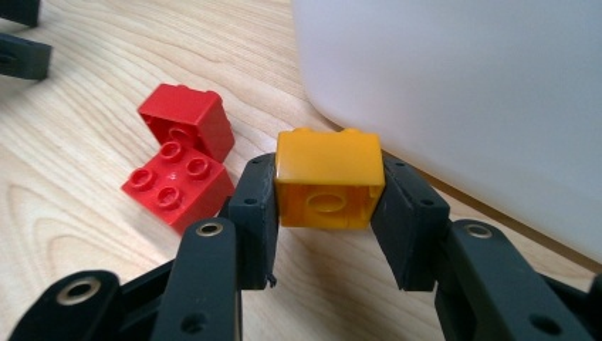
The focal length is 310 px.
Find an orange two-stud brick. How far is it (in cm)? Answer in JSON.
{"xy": [328, 174], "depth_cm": 8.3}
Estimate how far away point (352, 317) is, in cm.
10.9
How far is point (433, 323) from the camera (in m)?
0.106
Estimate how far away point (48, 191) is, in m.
0.150
